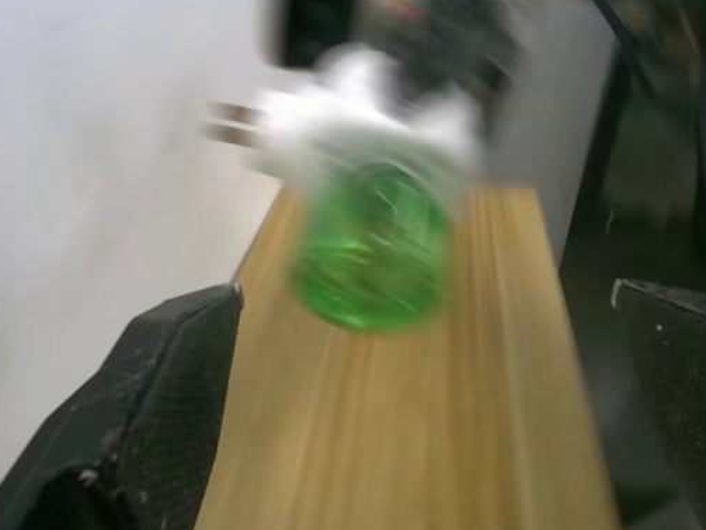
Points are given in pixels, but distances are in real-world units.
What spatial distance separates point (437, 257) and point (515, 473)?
259mm

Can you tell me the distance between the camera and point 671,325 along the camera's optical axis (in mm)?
83

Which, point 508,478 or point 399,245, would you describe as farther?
point 508,478

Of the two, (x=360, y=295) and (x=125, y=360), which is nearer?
(x=125, y=360)

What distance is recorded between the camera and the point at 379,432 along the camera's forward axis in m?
0.394

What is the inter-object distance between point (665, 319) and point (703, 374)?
12 millimetres

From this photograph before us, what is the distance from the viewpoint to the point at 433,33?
190 millimetres

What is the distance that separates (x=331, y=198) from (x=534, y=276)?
0.410 metres

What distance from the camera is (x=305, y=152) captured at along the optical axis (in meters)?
0.163

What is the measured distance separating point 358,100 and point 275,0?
10.4 cm

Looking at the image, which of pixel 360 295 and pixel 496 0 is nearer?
pixel 360 295

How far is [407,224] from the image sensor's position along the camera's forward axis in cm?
15.9

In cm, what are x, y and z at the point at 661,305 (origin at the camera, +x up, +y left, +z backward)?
(-0.7, -4.9, -8.6)

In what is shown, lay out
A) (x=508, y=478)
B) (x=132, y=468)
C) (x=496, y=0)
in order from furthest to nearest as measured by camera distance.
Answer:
(x=508, y=478) > (x=496, y=0) > (x=132, y=468)

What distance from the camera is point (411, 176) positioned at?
16.1 cm

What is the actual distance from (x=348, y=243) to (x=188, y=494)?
9.3cm

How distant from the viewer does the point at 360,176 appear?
16.2cm

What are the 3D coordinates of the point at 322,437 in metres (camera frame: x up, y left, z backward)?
(-0.121, 0.022, -0.393)

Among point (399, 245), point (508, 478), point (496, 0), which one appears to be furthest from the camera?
point (508, 478)

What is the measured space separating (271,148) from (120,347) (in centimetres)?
10.3

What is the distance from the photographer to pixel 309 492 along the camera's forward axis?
360 millimetres

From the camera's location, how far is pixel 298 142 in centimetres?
16.3

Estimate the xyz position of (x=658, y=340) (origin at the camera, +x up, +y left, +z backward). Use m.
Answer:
(-0.012, -0.049, -0.086)
